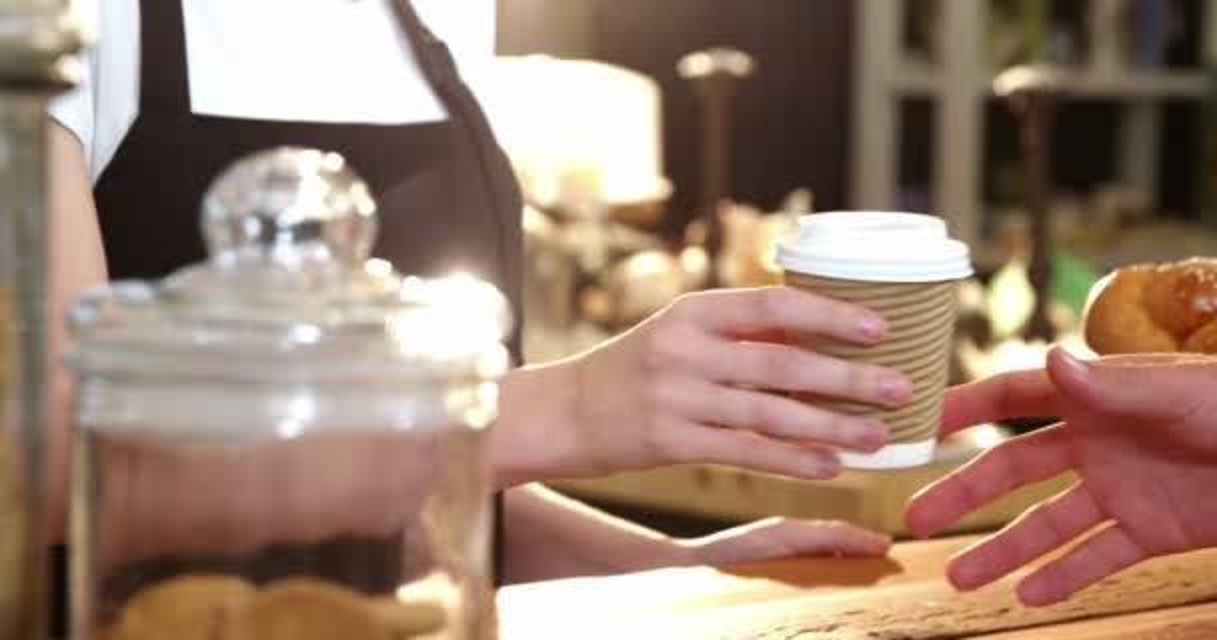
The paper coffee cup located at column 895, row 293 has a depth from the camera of 4.2 feet.
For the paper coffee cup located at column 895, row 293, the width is 0.3 feet.
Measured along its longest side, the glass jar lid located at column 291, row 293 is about 0.5 feet.
